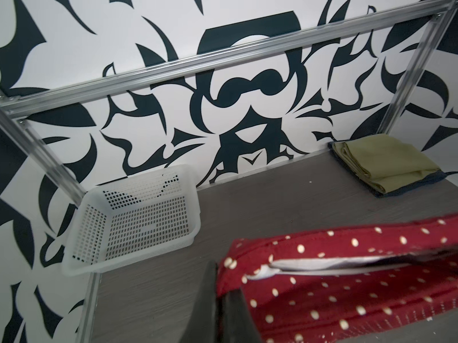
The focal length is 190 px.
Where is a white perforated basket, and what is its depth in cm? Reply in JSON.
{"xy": [137, 219], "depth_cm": 65.4}
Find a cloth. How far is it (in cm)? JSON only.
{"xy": [387, 162], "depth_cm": 61.3}
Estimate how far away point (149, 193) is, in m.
0.68
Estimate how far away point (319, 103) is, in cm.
68.0
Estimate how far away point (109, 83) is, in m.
0.44
